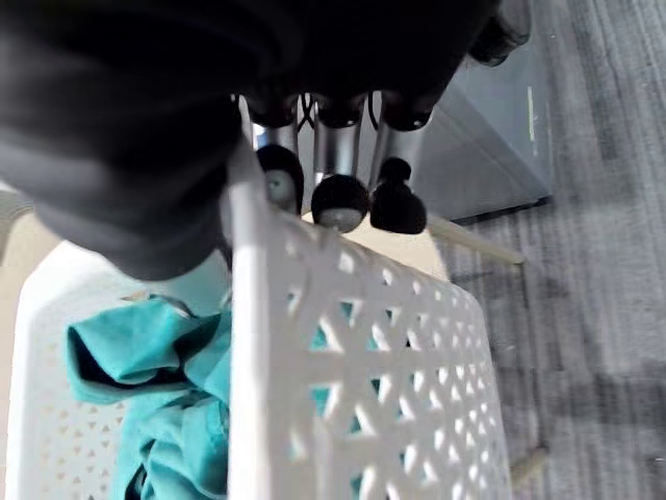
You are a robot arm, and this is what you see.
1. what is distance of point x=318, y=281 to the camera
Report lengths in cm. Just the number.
8.0
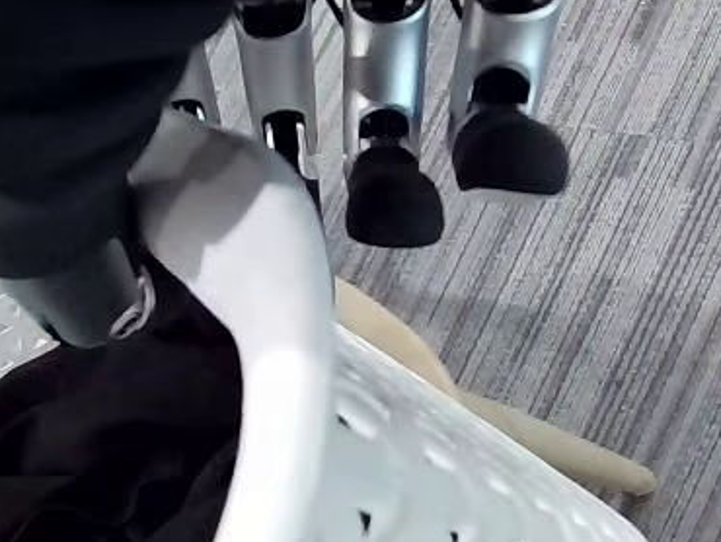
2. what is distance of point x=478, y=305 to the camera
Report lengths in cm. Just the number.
60.9
